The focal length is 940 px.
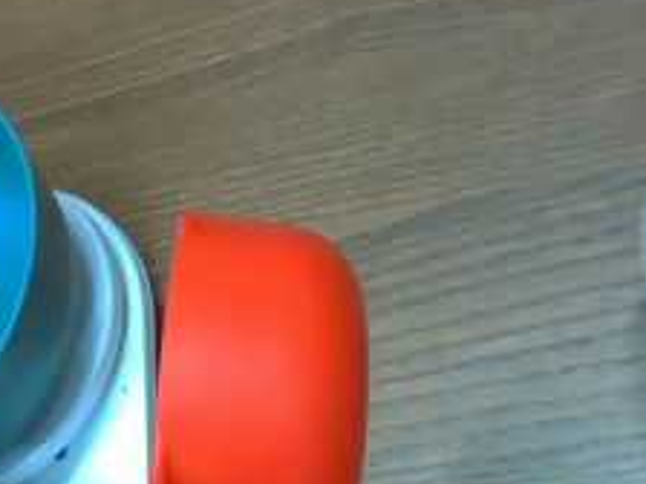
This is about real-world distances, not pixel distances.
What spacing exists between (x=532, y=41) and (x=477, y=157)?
55mm

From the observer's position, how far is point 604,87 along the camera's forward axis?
1.265 feet

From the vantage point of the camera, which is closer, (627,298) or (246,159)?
(627,298)

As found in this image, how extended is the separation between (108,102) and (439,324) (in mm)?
202

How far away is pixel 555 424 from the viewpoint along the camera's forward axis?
0.333 meters

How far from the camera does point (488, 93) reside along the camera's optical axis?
15.67 inches

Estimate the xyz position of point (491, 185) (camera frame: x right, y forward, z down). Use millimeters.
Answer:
(63, 380, -21)

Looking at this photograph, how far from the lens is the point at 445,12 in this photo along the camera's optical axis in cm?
42.1

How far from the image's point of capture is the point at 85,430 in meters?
0.353

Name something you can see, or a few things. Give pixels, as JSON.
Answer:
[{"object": "orange scoop", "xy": [266, 410]}]

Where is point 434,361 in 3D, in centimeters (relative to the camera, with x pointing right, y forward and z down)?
(4.0, 35.4, 4.5)

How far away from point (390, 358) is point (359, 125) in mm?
106

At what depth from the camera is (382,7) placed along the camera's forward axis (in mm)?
432

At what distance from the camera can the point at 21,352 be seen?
29.6 centimetres

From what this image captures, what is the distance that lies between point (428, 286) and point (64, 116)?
0.206m

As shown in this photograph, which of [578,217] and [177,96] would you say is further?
[177,96]

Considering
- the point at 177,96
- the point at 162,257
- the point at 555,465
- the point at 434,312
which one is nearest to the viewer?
the point at 555,465

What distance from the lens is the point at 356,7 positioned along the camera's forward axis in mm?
437
